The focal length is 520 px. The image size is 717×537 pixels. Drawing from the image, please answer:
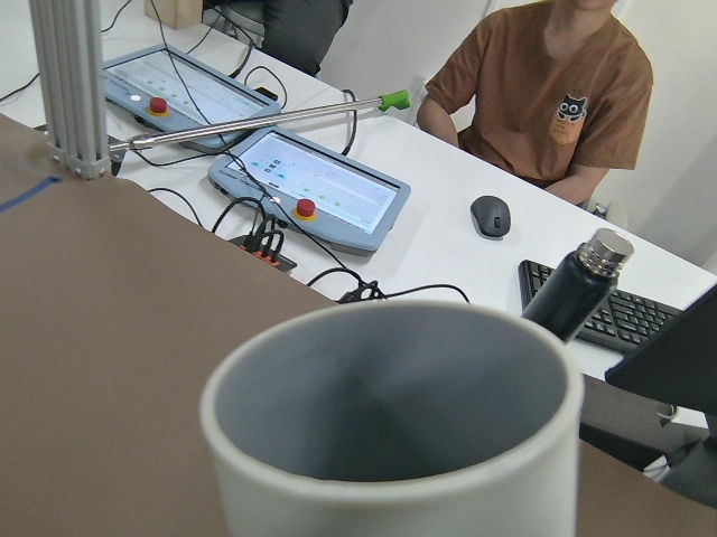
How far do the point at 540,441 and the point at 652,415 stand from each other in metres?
0.665

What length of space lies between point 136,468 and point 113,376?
8.8 centimetres

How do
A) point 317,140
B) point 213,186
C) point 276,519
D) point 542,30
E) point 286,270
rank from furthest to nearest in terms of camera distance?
point 542,30 > point 317,140 > point 213,186 > point 286,270 > point 276,519

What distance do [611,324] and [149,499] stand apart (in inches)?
28.43

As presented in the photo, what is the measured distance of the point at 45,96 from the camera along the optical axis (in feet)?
1.849

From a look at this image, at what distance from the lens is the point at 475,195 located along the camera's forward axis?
104.4 cm

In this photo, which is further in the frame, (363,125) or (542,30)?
(542,30)

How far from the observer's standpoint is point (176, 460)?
419 mm

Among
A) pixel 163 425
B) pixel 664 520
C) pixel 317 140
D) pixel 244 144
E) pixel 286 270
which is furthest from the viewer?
pixel 317 140

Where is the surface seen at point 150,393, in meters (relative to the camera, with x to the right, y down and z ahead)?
(-0.183, 0.111, 0.452)

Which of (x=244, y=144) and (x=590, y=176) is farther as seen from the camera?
(x=590, y=176)

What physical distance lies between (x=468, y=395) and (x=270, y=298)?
439 millimetres

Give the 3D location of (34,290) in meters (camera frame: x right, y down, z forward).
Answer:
(-0.310, 0.022, 0.492)

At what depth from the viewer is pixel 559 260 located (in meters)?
0.963

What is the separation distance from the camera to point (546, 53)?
1.260 meters

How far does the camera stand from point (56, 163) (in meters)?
0.617

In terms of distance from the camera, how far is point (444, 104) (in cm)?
141.3

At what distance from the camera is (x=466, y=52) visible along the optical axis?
1.357 meters

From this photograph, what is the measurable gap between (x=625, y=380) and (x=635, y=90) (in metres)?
0.905

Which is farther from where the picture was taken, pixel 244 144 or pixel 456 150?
pixel 456 150

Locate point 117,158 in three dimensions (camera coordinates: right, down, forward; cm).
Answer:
(-35.4, -15.8, 75.5)

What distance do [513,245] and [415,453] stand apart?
84.7 centimetres

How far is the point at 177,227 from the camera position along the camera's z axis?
0.603 metres
